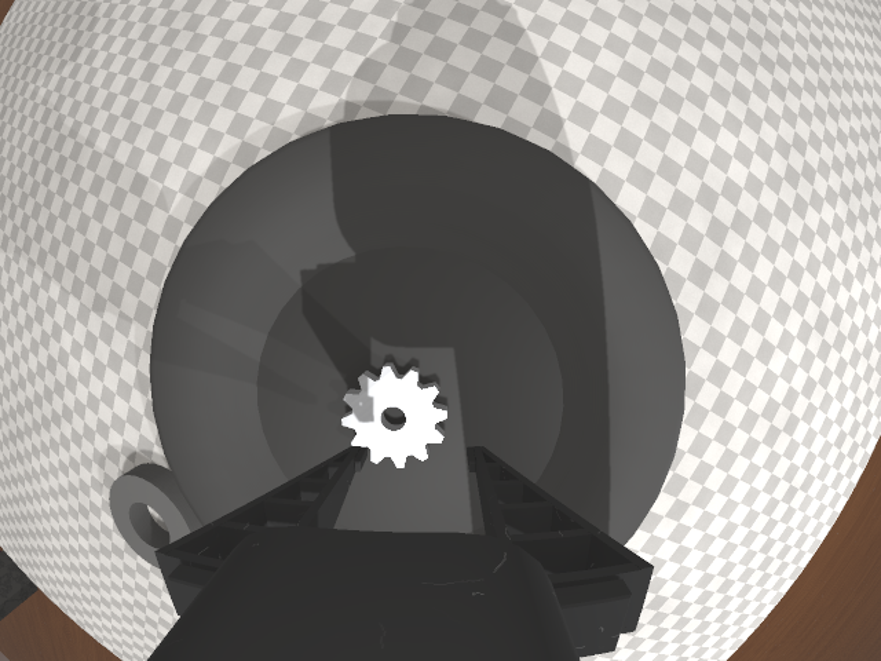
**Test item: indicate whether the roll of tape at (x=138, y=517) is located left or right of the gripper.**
left

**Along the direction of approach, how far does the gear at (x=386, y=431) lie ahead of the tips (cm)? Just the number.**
1.7

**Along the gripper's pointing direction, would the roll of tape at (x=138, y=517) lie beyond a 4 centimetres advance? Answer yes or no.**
No

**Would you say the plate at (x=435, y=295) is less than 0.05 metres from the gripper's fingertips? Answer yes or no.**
No

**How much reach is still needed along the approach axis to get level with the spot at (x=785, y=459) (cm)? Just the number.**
2.3

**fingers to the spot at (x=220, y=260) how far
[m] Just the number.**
0.118

